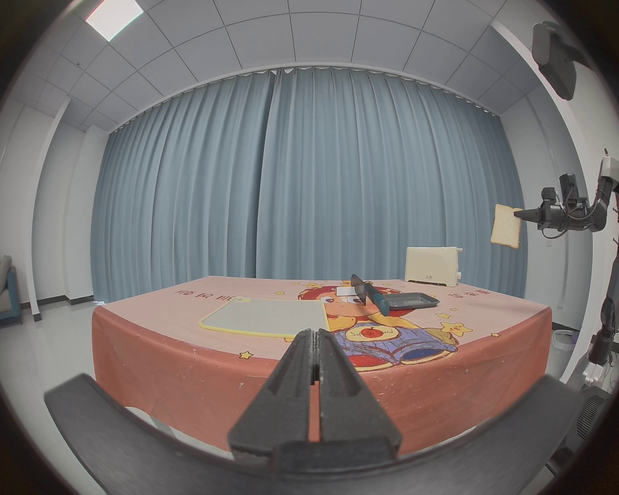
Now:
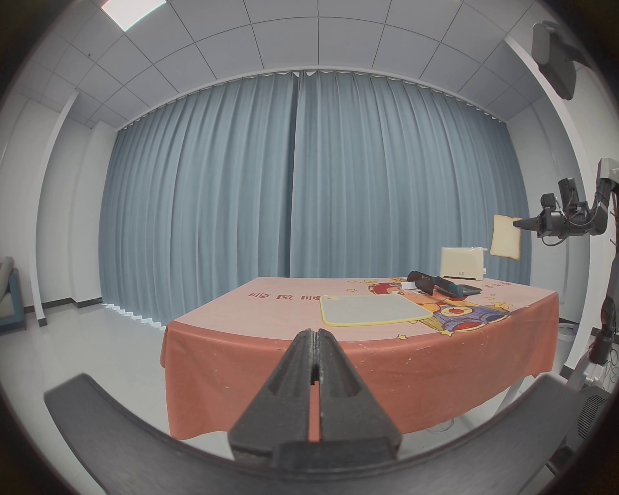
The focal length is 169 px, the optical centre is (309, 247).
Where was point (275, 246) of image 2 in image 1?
[243, 245]
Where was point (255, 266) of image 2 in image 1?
[225, 265]
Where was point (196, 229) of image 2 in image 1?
[173, 229]
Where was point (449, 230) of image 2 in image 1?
[431, 227]
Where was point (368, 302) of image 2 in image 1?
[273, 307]
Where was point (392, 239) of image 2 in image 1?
[364, 238]
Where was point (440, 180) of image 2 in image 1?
[423, 176]
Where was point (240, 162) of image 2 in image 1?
[213, 162]
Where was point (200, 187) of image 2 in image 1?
[177, 187]
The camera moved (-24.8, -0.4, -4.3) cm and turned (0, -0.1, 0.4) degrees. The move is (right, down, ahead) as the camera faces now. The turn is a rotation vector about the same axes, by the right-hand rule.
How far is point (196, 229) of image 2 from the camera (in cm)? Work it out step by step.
In image 1: (173, 229)
Lens distortion: too large to triangulate
Depth: about 134.6 cm
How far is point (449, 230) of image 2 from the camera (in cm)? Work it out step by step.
In image 1: (431, 227)
Lens distortion: too large to triangulate
Depth: about 128.2 cm
